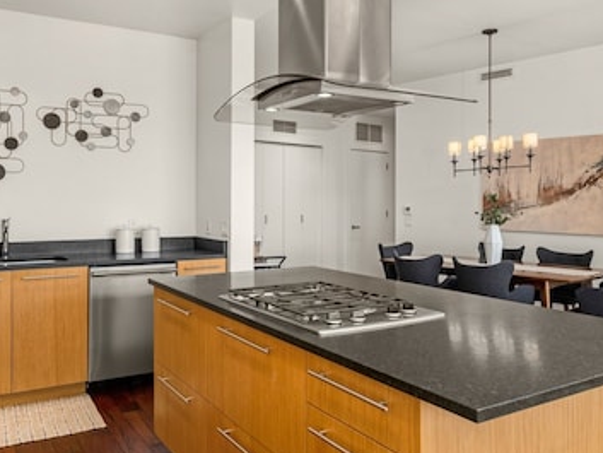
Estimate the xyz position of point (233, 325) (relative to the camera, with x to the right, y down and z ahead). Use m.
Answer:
(-0.26, 0.37, 2.16)

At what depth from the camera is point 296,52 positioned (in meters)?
2.27

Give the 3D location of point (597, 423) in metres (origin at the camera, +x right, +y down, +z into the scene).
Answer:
(0.83, 0.55, 1.65)

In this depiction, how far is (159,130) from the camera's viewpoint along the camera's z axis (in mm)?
4624

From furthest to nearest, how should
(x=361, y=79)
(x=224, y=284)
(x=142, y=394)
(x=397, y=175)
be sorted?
1. (x=397, y=175)
2. (x=142, y=394)
3. (x=224, y=284)
4. (x=361, y=79)

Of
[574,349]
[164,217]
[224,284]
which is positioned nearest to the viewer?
[574,349]

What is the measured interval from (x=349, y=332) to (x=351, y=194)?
6477 millimetres

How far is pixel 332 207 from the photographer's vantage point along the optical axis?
7964 mm

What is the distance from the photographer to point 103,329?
390cm

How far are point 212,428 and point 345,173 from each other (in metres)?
6.04

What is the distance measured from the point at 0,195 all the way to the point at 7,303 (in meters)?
0.92

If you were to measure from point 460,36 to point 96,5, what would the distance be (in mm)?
3185

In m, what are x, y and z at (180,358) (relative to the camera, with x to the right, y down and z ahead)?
(-0.56, 0.60, 2.65)

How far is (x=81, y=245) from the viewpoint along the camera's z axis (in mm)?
4357

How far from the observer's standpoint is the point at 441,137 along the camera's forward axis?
23.4ft

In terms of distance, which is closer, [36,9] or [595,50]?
[36,9]

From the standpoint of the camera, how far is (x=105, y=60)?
4.39 meters

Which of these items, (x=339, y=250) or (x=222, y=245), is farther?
(x=339, y=250)

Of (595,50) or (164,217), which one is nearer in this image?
(164,217)

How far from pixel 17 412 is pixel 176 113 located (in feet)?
8.09

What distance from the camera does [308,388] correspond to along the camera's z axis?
171 cm

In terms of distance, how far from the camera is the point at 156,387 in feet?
9.75

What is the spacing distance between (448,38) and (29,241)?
3.99 meters
